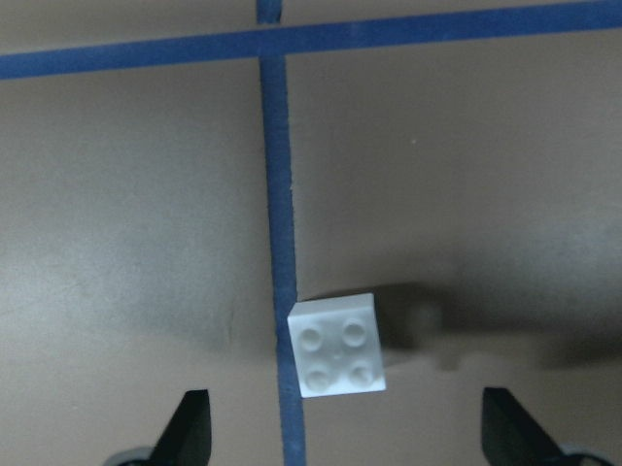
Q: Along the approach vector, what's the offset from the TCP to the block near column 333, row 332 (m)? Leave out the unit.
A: 0.008
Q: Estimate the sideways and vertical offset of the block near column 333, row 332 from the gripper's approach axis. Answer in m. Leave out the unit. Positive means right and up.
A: (-0.005, 0.021)
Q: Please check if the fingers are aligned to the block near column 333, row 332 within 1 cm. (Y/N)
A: N
